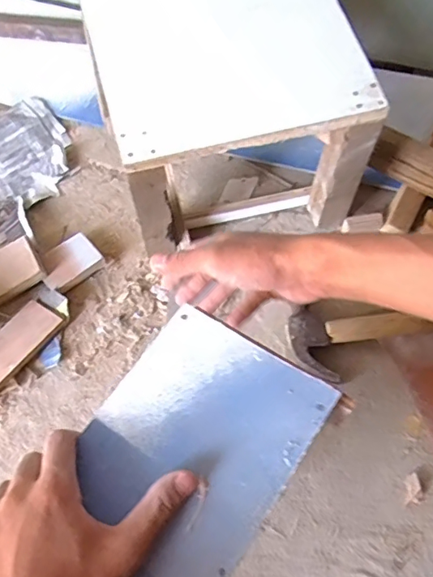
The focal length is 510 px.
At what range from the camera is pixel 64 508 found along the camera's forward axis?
0.299 metres

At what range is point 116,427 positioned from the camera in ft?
1.155

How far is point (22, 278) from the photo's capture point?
654 millimetres

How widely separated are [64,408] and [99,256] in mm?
200

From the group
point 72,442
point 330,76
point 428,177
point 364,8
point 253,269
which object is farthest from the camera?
point 364,8

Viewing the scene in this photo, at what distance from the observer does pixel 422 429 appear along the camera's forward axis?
59.3 cm

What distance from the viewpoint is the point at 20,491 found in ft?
1.022

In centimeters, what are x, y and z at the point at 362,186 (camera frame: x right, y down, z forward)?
(20.7, -14.3, 73.3)

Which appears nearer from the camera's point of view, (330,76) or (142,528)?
(142,528)

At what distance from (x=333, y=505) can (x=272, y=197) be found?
0.400 metres

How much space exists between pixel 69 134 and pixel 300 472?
0.584 metres

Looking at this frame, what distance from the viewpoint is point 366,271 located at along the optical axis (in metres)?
0.357

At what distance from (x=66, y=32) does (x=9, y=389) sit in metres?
0.582

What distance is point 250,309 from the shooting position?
486 millimetres

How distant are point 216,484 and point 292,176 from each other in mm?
517

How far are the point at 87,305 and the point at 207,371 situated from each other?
337mm

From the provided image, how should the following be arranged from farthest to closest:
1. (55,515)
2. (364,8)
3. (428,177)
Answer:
(364,8) > (428,177) > (55,515)

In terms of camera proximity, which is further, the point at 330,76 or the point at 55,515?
the point at 330,76

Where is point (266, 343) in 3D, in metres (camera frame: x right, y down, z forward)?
(0.064, 0.070, 0.649)

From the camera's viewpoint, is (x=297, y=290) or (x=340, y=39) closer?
(x=297, y=290)

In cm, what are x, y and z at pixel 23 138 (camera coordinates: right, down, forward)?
(-28.4, -22.1, 76.9)

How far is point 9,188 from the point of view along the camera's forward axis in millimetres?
744

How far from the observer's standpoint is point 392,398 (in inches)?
24.02
